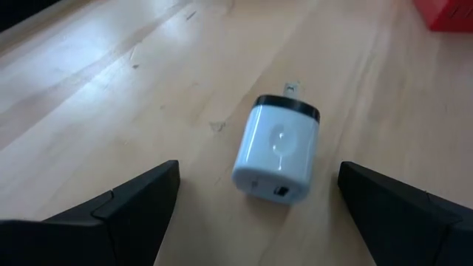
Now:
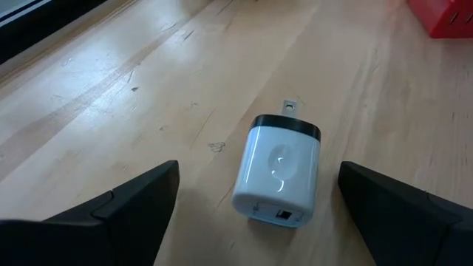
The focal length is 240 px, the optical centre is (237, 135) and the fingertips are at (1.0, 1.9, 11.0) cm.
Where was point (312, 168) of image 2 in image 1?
[310, 146]
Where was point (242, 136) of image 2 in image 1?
[243, 116]
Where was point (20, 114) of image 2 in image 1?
[18, 85]
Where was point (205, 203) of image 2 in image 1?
[204, 179]
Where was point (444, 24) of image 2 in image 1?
[445, 17]
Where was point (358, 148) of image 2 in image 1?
[353, 138]
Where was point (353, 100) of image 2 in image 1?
[350, 90]
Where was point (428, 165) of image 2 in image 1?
[417, 157]
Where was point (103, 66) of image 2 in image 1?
[103, 42]
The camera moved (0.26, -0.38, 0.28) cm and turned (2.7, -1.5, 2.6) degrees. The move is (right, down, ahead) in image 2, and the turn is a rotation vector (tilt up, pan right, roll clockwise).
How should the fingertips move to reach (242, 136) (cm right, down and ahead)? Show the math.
Match in image 1: (243, 116)
Lens distortion: small
Without the rotation = (243, 116) rotated by (-2.7, 1.5, -2.6) degrees = (249, 127)
Disparity in y = 127 - 136 = -9 px, too small to triangulate
Depth ≈ 11.7 cm
Right of the camera = (x - centre x) × depth / focal length = (242 - 237) × 11.7 / 240 = 0.2 cm
Down from the camera = (y - centre y) × depth / focal length = (136 - 135) × 11.7 / 240 = 0.0 cm
Offset = (right, down, depth) - fingertips = (0.2, 0.0, 11.7) - (1.0, 1.9, 11.0) = (-0.8, -1.9, 0.7) cm
Between the fingers? maybe
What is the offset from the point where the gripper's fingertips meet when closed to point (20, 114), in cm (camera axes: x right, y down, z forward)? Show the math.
Match in image 1: (18, 85)
Lens distortion: small
Without the rotation = (18, 85) rotated by (-2.7, 1.5, -2.6) degrees = (29, 107)
Disparity in x = 29 - 20 = 9 px, too small to triangulate
Depth ≈ 13.5 cm
Right of the camera ≈ -12.4 cm
Down from the camera ≈ -1.2 cm
Offset = (right, down, depth) - fingertips = (-12.4, -1.2, 13.5) - (1.0, 1.9, 11.0) = (-13.4, -3.1, 2.5) cm
Between the fingers? no
